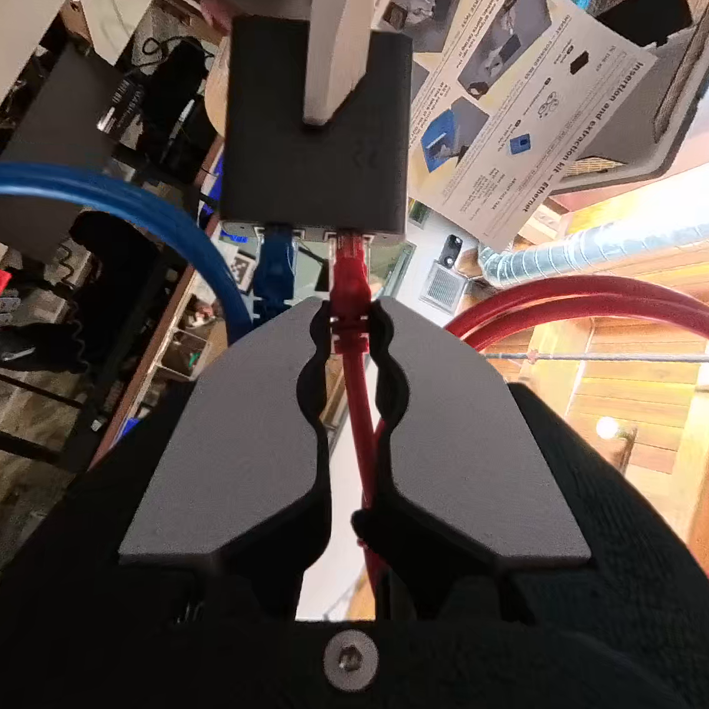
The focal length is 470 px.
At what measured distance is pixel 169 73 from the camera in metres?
1.99

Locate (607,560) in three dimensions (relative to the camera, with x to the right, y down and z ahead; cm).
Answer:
(3.4, 2.7, 6.5)

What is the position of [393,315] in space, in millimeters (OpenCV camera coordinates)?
(10, -10, 115)

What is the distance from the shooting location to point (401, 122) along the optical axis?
130mm

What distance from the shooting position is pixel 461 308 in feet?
14.90

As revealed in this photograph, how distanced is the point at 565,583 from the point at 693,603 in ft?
0.05

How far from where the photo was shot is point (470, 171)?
631 millimetres

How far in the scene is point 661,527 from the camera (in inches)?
2.71

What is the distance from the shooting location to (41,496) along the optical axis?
15.503 ft

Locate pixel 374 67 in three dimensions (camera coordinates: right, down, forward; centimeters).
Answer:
(0.6, -8.2, 13.0)

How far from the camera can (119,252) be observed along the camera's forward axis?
6.286 feet

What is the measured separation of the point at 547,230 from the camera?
3.27 metres

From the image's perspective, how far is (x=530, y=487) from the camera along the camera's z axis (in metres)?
0.07
